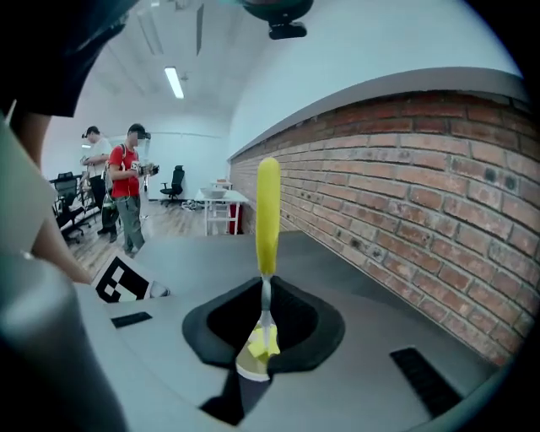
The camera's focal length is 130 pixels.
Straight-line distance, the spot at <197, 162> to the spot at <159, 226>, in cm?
216.6 centimeters

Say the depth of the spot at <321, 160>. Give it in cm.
61.9 centimeters

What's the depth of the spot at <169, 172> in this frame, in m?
2.997 meters

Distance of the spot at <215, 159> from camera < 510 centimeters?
yes

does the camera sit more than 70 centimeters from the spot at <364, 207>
no

